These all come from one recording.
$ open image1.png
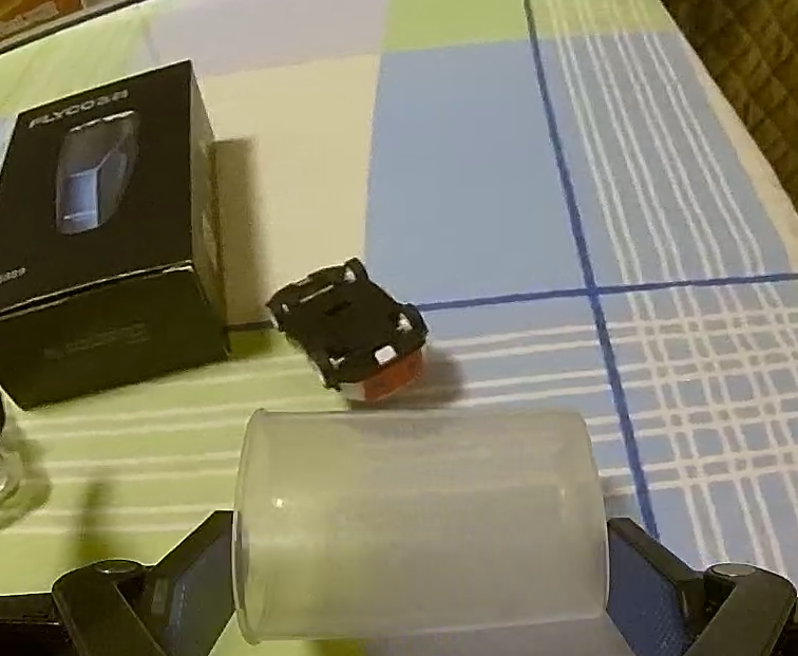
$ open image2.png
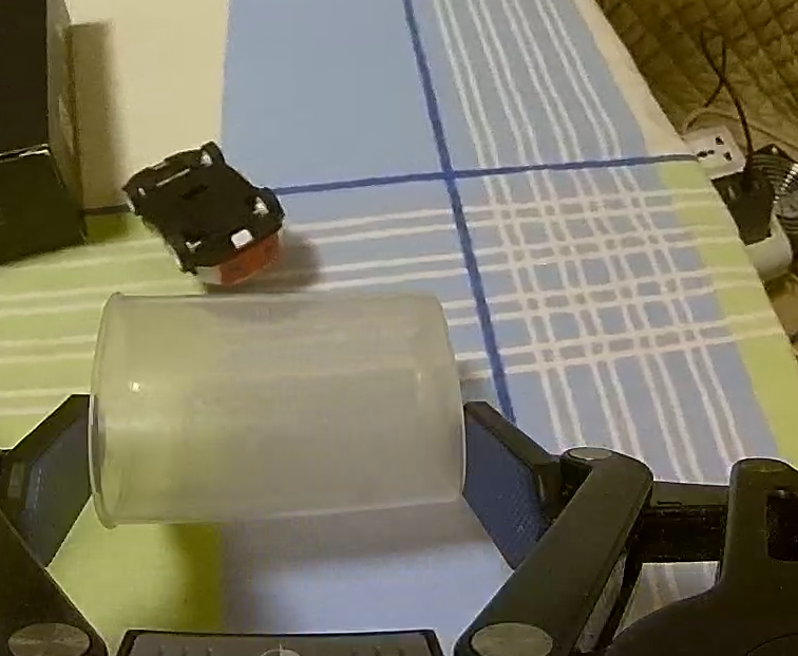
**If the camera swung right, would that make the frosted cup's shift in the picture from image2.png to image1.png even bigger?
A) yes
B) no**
B

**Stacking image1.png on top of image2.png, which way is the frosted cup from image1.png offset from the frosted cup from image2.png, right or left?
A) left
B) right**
B

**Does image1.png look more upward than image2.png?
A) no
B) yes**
B

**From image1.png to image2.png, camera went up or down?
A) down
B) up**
A

